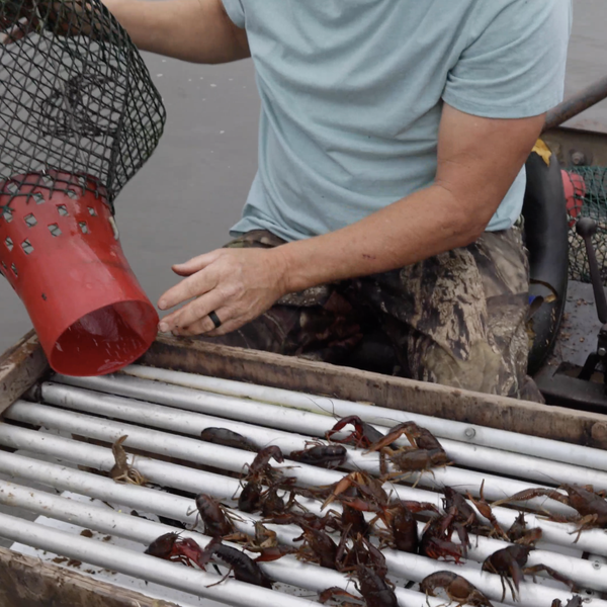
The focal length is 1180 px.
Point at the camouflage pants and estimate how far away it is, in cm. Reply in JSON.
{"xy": [414, 319], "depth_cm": 169.4}
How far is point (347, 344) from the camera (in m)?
1.833
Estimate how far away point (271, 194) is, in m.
1.832
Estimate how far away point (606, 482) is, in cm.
135.1
